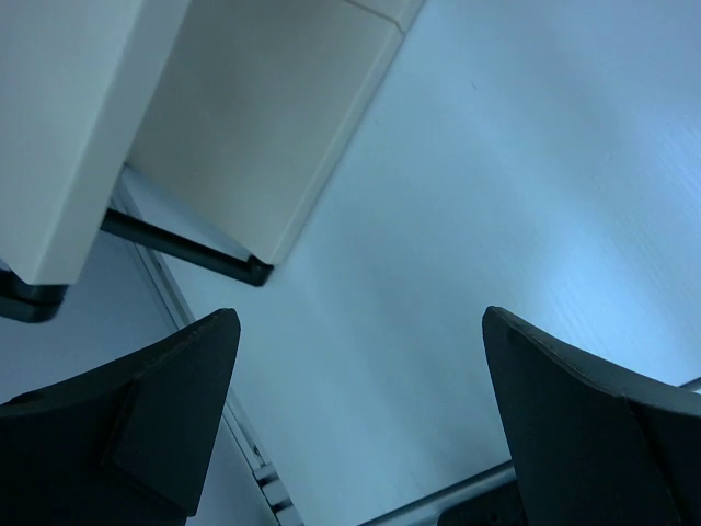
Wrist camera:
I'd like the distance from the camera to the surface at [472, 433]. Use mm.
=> 356 mm.
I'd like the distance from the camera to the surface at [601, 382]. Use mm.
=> 80 mm.
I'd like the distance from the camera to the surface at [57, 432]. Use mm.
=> 62 mm.
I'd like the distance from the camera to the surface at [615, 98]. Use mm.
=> 310 mm.
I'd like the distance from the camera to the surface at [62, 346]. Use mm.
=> 403 mm.
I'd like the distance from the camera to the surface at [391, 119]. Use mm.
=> 368 mm.
